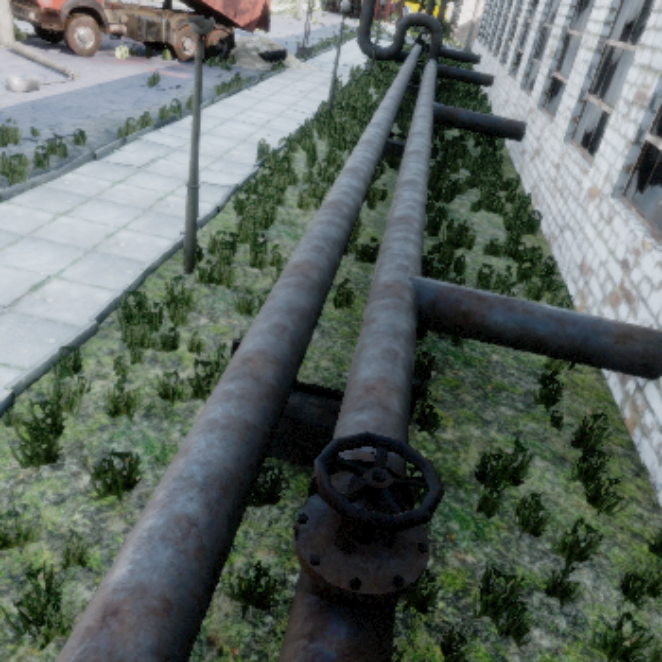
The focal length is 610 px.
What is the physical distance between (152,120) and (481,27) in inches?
1635

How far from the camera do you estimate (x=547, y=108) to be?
18094 mm

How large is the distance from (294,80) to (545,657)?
25.4m

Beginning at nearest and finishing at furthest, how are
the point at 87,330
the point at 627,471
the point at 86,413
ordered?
the point at 86,413 → the point at 627,471 → the point at 87,330

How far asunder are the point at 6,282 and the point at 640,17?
13294mm

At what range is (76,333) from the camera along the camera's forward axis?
6.87m

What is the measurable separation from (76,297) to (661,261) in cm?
737

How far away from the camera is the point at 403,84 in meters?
21.5

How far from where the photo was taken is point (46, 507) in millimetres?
4922

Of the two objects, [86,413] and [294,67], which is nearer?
[86,413]

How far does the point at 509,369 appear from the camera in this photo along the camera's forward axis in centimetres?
806

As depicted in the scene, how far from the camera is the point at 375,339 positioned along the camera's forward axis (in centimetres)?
561

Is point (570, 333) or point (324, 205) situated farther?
point (324, 205)

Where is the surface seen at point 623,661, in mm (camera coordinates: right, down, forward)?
(2230, 2515, 4517)

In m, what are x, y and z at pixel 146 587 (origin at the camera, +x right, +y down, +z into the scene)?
(-0.92, 1.29, 3.03)

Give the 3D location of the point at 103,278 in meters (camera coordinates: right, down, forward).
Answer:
(-3.11, -0.71, 8.36)

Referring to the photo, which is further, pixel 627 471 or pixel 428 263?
pixel 428 263

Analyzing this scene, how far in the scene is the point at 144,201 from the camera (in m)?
11.1

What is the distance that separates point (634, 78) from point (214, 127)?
10.6 metres

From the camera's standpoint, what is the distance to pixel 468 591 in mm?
4877

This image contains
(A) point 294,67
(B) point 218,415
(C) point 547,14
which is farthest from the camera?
(A) point 294,67

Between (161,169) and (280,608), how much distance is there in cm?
1047

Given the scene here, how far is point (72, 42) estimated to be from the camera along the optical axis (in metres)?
21.7
